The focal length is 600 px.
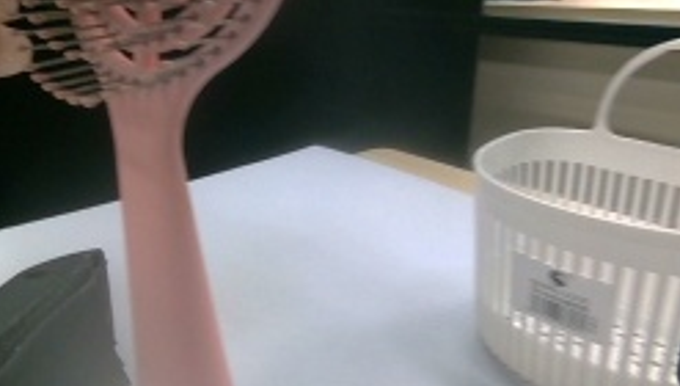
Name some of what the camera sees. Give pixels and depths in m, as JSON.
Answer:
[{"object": "handle", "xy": [174, 288], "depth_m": 0.170}]

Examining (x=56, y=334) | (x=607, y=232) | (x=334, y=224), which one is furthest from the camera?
(x=334, y=224)

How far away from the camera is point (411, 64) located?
1.42m

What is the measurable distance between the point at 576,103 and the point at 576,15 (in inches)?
11.59

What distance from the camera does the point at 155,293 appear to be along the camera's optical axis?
0.17m

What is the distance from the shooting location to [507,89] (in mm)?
1693

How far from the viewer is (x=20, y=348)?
0.07 meters

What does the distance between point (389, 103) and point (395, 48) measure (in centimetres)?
12.8

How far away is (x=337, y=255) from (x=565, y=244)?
21.6 centimetres

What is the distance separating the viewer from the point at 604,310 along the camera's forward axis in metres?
0.24

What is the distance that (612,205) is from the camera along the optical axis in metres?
0.34

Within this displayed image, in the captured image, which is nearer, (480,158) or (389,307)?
(480,158)

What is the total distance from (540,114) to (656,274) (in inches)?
59.03

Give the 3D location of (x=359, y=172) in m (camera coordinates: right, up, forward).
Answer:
(0.019, 0.020, 0.603)

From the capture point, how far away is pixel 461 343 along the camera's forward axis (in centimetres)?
33.0

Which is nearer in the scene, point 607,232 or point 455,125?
point 607,232

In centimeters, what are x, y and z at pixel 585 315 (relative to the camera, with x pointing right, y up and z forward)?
(10.3, -5.2, 24.9)

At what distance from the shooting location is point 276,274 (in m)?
0.42
